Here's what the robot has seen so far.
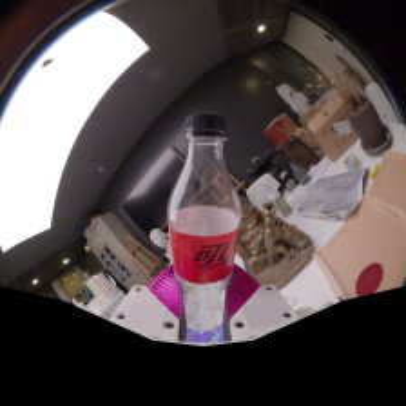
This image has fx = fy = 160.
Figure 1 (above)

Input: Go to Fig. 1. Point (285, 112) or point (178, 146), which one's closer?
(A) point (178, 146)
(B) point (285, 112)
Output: B
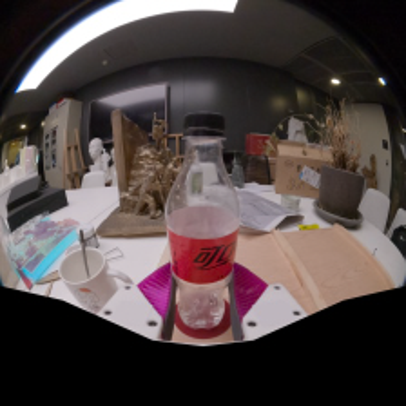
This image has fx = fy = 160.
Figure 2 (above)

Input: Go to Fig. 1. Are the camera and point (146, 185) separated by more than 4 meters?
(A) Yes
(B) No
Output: B
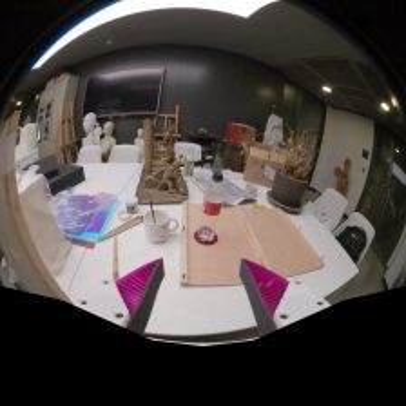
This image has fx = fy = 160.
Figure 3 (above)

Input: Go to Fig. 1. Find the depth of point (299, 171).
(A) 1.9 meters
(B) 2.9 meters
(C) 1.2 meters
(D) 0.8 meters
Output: D
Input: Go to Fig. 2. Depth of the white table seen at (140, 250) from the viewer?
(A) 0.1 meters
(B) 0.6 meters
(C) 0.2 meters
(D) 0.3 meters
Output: D
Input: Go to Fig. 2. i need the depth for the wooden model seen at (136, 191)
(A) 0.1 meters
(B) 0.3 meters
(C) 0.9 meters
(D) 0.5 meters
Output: D
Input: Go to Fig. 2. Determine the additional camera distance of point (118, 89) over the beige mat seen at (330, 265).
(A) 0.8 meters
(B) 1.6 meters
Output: B
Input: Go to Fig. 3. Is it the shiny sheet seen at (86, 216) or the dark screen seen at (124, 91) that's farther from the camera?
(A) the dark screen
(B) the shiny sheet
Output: A
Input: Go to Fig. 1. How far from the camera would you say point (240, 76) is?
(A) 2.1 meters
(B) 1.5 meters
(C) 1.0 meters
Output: A
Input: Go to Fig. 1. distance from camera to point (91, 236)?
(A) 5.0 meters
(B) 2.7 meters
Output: B
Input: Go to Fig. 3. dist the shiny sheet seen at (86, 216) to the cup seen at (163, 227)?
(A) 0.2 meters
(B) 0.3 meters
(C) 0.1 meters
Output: B
